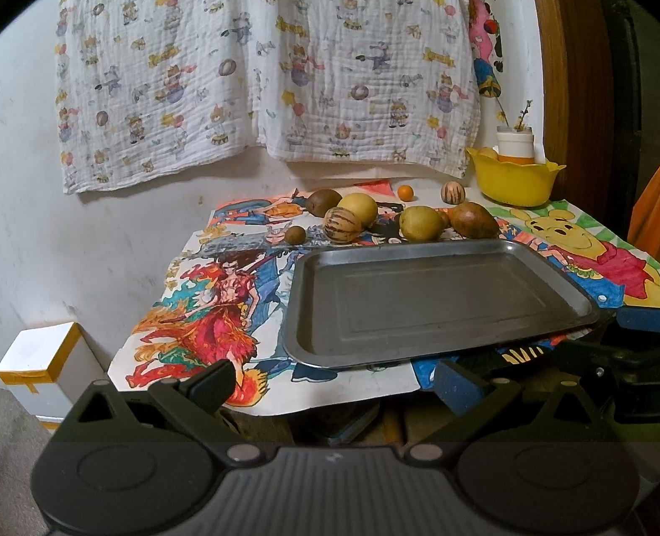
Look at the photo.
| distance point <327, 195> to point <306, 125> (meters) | 0.156 |
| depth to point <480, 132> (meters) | 0.619 |
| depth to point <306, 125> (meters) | 0.547 |
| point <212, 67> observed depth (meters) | 0.483 |
